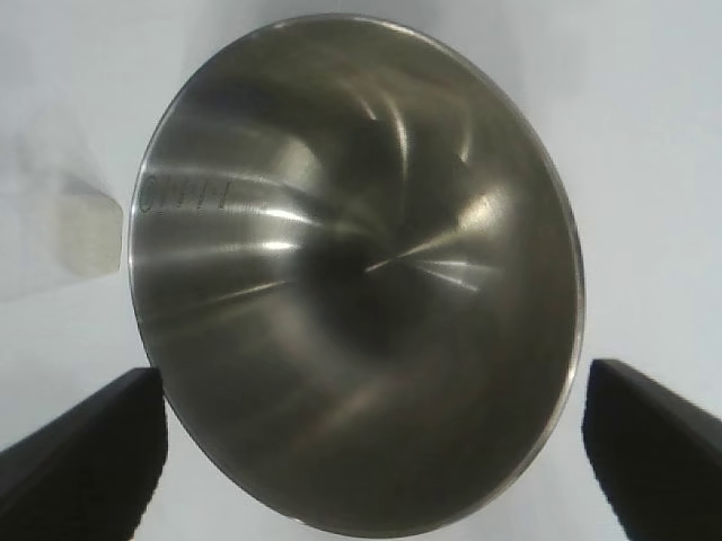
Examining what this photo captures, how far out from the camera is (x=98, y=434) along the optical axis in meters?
0.094

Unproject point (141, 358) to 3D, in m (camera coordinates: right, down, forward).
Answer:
(-0.138, 0.062, 0.359)

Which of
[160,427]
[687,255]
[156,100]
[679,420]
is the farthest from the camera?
[156,100]

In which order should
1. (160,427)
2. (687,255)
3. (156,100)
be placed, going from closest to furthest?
(160,427)
(687,255)
(156,100)

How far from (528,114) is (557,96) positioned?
0.051ft

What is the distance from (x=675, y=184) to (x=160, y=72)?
27.6cm

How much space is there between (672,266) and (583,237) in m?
0.040

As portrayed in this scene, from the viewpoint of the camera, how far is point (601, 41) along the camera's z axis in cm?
27.1

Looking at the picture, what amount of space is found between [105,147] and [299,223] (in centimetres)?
14.6

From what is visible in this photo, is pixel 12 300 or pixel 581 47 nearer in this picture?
pixel 581 47

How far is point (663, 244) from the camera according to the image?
0.267m

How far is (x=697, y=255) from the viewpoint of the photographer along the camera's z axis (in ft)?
0.859

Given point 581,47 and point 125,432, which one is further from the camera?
point 581,47

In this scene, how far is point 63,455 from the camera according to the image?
8.5cm

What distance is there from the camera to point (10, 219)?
377 millimetres

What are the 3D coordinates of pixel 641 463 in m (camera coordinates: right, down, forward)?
(0.048, 0.036, 0.101)

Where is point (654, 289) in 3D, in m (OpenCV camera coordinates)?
(0.134, 0.014, 0.270)

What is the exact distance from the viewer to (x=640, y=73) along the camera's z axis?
0.266 metres

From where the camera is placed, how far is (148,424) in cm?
11.3

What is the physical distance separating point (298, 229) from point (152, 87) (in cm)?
13.2

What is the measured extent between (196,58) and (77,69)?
9.1 centimetres

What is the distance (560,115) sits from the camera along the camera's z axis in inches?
11.08

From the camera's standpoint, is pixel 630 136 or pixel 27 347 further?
pixel 27 347
